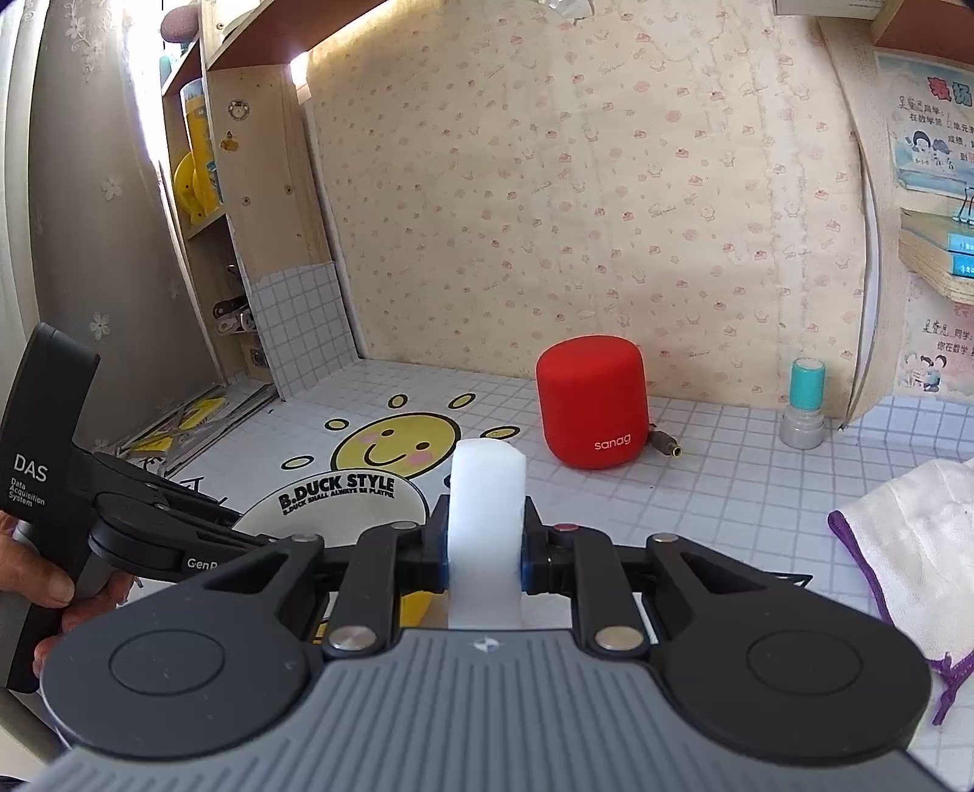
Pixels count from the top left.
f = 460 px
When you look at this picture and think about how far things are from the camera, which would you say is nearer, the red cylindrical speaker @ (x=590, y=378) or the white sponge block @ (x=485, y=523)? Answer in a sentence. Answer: The white sponge block is nearer.
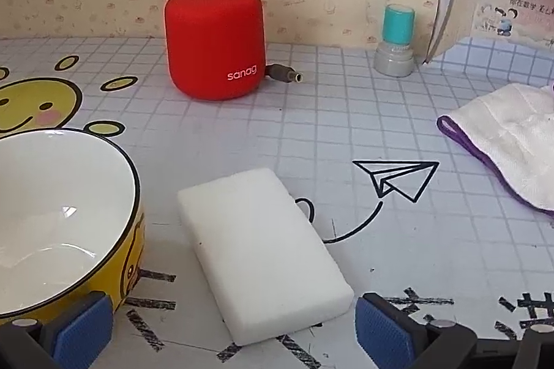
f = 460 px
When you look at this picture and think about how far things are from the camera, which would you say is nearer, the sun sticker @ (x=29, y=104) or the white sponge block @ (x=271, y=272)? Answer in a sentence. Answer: The white sponge block is nearer.
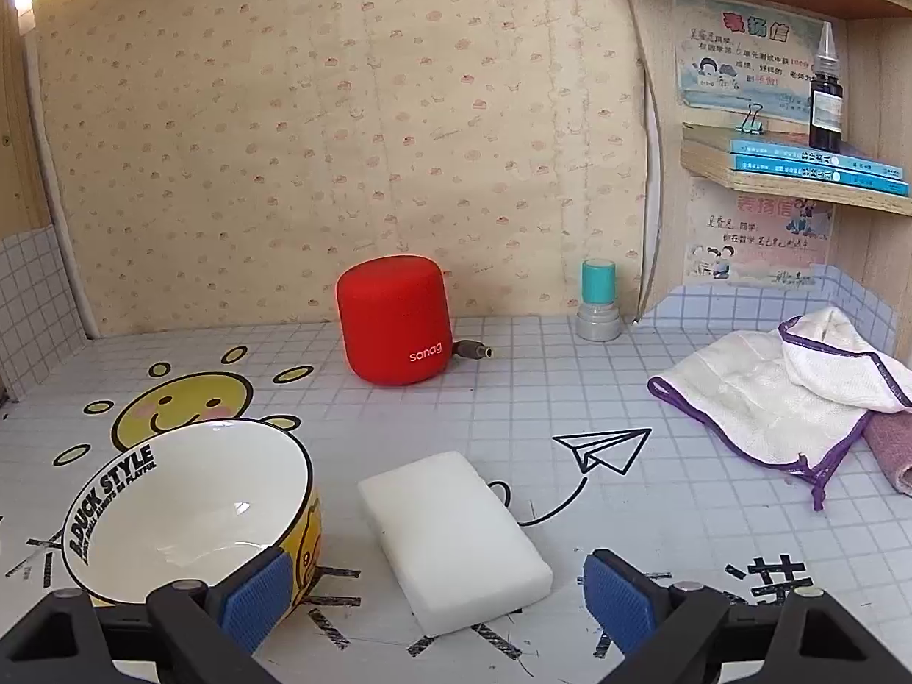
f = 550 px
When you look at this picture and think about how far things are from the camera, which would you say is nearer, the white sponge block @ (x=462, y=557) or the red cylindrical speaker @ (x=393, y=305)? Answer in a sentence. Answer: The white sponge block is nearer.
